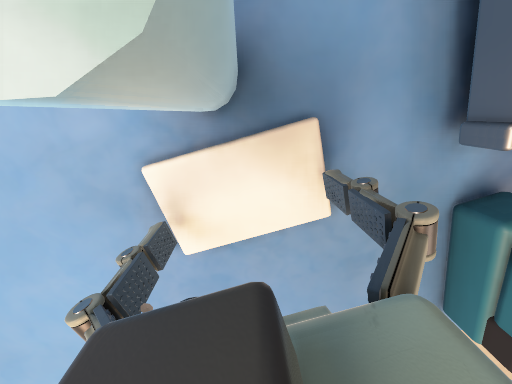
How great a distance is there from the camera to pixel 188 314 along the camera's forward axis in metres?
0.03

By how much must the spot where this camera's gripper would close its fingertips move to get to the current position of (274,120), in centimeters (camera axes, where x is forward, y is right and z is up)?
(0.1, 2.4, 7.7)

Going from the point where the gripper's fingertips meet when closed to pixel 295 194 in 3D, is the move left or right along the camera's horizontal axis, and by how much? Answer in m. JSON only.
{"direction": "right", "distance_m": 0.046}

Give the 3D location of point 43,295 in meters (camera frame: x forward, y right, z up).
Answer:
(0.224, -0.242, -0.118)

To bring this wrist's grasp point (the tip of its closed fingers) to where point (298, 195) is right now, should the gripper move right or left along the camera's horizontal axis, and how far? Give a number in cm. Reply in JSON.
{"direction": "right", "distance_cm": 4.9}

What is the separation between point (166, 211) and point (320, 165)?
150 mm

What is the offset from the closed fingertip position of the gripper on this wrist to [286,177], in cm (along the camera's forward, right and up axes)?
(1.1, 3.6, 2.8)

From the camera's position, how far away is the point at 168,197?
0.18 meters

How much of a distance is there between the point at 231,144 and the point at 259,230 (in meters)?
0.09

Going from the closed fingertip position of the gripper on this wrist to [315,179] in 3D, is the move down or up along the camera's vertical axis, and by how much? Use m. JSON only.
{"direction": "up", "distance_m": 0.026}

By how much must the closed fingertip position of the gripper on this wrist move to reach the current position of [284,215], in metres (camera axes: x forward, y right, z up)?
(0.026, 0.037, -0.009)

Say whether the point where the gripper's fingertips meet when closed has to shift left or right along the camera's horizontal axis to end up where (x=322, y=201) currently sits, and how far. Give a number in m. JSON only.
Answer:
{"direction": "right", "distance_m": 0.074}

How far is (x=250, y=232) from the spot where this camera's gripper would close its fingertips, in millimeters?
40

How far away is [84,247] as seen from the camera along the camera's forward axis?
0.674 feet

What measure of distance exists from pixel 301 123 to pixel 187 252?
0.17 meters

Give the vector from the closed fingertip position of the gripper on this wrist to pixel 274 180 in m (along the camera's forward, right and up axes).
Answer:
(0.011, 0.025, 0.025)

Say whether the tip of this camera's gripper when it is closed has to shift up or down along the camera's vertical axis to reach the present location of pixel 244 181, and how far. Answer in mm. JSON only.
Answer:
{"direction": "up", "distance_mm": 24}

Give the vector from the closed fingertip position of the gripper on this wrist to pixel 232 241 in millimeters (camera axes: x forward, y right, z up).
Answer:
(33, -16, -36)

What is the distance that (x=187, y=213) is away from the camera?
188 millimetres

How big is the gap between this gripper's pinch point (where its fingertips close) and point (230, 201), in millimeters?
23
